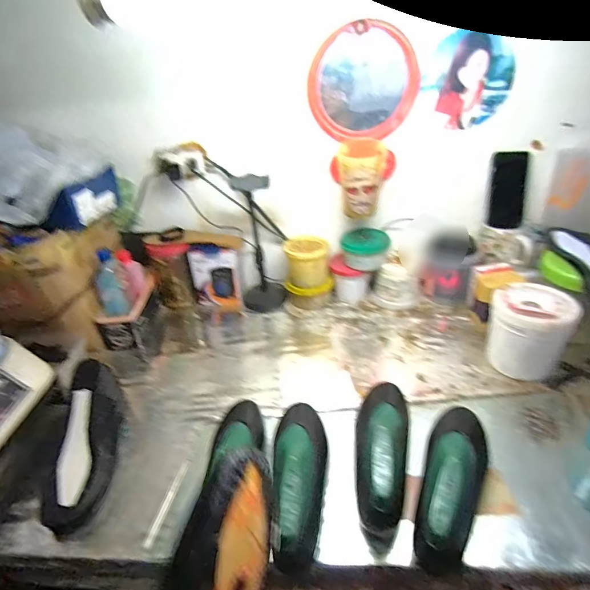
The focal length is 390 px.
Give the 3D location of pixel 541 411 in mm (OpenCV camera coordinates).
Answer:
(397, 188, 631)

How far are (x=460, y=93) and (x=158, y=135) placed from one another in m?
0.674

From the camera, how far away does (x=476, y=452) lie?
53.7 cm

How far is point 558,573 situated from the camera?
45.9 cm

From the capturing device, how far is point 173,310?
3.211ft

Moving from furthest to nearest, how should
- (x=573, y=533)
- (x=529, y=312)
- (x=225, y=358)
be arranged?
1. (x=225, y=358)
2. (x=529, y=312)
3. (x=573, y=533)

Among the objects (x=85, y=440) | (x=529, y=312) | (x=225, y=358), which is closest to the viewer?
(x=85, y=440)

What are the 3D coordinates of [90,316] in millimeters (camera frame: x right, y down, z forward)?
(-433, 45, 832)

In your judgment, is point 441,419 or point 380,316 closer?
point 441,419

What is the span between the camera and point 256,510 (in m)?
0.316

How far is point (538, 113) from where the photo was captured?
858 mm

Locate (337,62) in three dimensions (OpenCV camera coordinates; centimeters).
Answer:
(8.2, -44.8, 75.6)

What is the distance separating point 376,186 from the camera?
79.8 centimetres

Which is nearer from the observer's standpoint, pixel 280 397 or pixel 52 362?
pixel 280 397

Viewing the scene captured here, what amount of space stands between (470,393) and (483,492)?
0.634 feet

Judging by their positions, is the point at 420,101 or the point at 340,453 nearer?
the point at 340,453

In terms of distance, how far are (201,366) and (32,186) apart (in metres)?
0.451

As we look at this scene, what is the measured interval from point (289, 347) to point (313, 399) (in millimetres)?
172

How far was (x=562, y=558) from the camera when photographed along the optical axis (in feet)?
1.529

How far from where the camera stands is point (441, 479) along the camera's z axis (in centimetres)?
45.4

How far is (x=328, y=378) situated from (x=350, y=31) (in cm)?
65.6

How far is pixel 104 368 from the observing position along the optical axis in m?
0.661

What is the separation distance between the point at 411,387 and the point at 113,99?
2.881 feet
